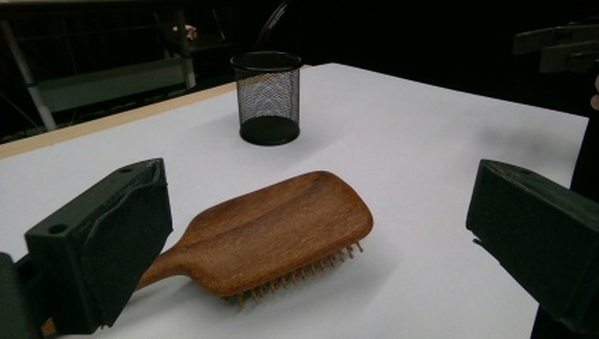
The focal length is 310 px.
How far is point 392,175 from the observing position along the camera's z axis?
345 millimetres

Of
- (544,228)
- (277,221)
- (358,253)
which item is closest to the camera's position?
(544,228)

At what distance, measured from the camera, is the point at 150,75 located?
1.703 m

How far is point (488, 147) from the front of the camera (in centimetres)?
40.7

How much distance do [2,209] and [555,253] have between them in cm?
39.0

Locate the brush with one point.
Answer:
(273, 233)

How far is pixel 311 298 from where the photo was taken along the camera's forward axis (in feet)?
0.700

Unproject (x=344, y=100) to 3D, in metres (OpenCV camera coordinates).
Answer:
(0.078, -0.121, 0.539)

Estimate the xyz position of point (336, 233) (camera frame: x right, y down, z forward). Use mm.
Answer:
(25, 43, 206)

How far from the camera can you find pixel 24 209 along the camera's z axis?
0.914ft

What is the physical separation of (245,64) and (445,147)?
0.283m

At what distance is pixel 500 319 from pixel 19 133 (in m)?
2.069

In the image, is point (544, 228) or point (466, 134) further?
point (466, 134)

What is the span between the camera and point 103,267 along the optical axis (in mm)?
65

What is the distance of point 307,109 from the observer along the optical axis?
0.502 metres

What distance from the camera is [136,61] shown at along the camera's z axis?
170.8cm

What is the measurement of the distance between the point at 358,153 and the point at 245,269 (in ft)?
0.778

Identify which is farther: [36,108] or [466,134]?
[36,108]
